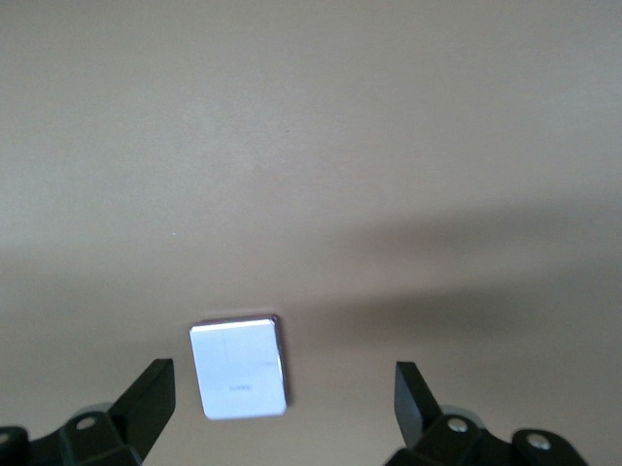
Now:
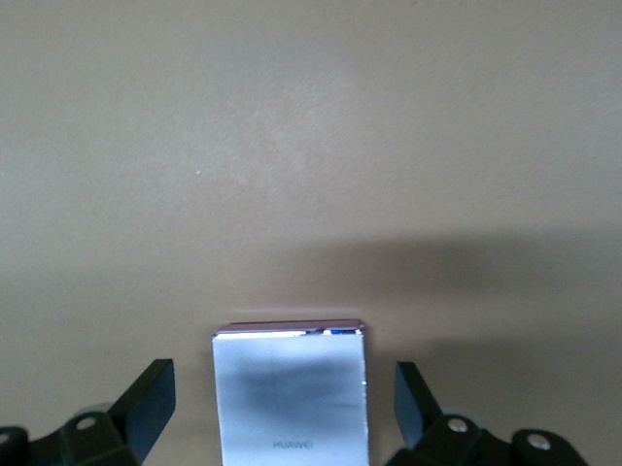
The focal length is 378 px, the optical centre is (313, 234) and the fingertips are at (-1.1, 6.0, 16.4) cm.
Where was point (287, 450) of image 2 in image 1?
[237, 392]
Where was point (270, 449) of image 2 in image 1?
[229, 394]
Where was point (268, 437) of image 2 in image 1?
[227, 387]
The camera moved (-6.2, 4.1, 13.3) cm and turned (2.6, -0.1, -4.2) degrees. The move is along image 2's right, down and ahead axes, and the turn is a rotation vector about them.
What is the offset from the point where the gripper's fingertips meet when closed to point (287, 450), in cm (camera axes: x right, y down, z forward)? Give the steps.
In image 1: (237, 392)
Lens distortion: small
Corrected for the turn = (237, 392) rotated by (-2.6, 0.1, 4.2) degrees = (224, 406)
Disparity in x = 224 - 287 = -63 px
Pixels from centre = 224 - 313 = -89 px
Depth = (focal length · move right - pixels from centre · move ahead) / disparity = (378 · (-6.2) - (-89) · 13.3) / (-63) = (-2343.6 - (-1183.7)) / (-63) = -1159.9 / (-63) = 18.4 cm
Right of the camera ≈ -1.3 cm
Down from the camera ≈ 10.7 cm
From the fingertips = (right, down, depth) - fingertips = (-1.3, 10.7, 18.4) - (-1.1, 6.0, 16.4) = (-0.2, 4.7, 2.0) cm
Between the fingers? no
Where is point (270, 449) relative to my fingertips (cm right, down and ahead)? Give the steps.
In image 1: (229, 394)
Lens distortion: small
Corrected for the turn = (229, 394) rotated by (-2.6, 0.1, 4.2) degrees = (216, 408)
Disparity in x = 216 - 270 = -54 px
Pixels from centre = 216 - 313 = -97 px
Depth = (focal length · move right - pixels from centre · move ahead) / disparity = (378 · (-6.2) - (-97) · 13.3) / (-54) = (-2343.6 - (-1290.1)) / (-54) = -1053.5 / (-54) = 19.5 cm
Right of the camera ≈ -2.2 cm
Down from the camera ≈ 11.3 cm
From the fingertips = (right, down, depth) - fingertips = (-2.2, 11.3, 19.5) - (-1.1, 6.0, 16.4) = (-1.1, 5.3, 3.1) cm
Between the fingers? no
